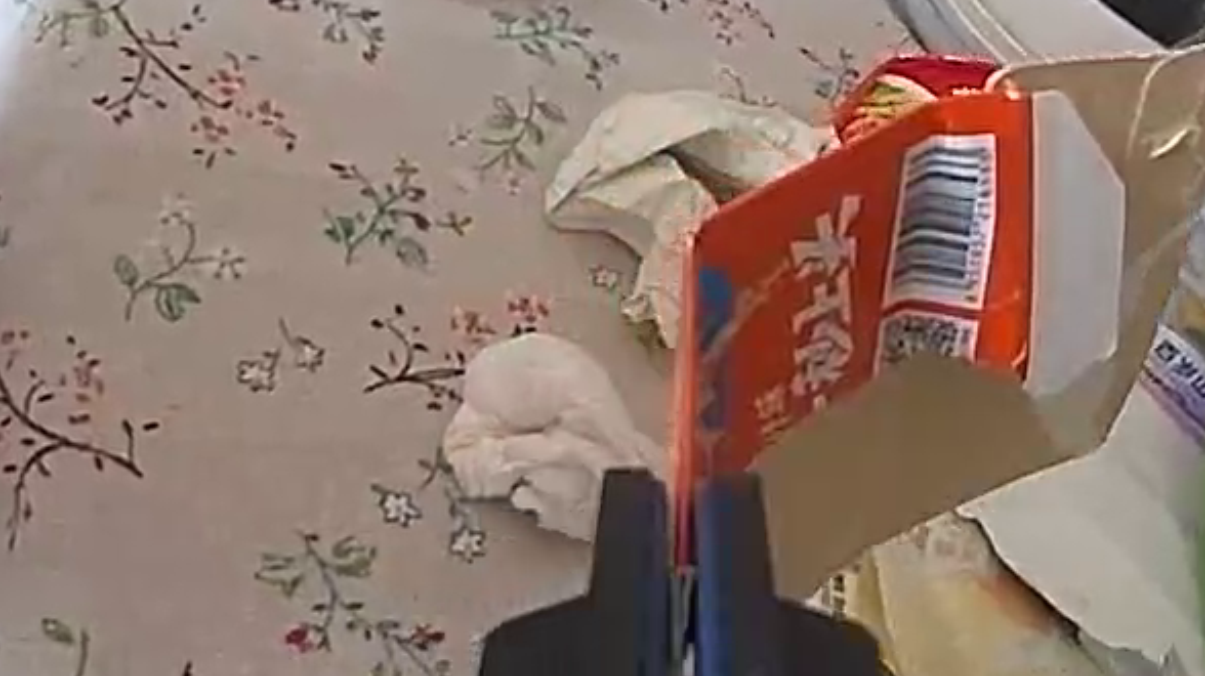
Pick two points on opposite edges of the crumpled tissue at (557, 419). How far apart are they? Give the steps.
Real size ≈ 4.4 cm
Edges: (476, 501), (605, 372)
Apparent size = √((605 − 476)² + (501 − 372)²) = 182 px
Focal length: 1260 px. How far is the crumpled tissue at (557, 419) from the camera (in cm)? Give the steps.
Distance = focal length × real size ÷ apparent size = 1260 × 4.4 ÷ 182 = 30.5 cm
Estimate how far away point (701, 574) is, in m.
0.105
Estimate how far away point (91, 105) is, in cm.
31.3
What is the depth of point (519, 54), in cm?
40.6
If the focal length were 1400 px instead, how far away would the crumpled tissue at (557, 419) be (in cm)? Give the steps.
Distance = focal length × real size ÷ apparent size = 1400 × 4.4 ÷ 182 = 33.8 cm
